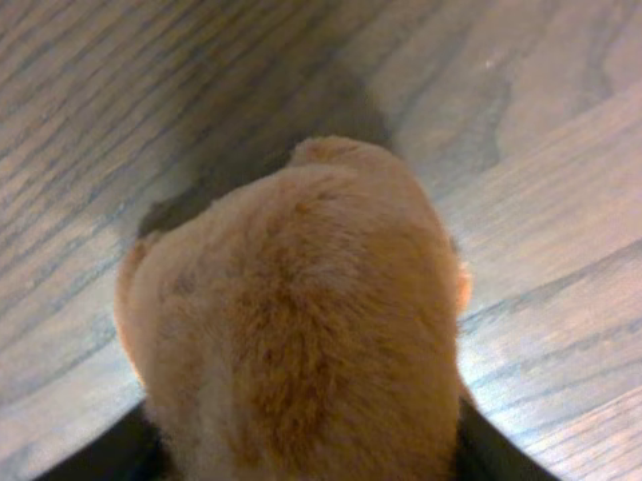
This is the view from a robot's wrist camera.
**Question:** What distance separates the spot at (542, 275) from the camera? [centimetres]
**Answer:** 14

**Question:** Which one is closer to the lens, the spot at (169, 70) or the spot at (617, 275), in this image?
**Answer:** spot at (169, 70)

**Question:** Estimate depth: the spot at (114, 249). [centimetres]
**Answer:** 13

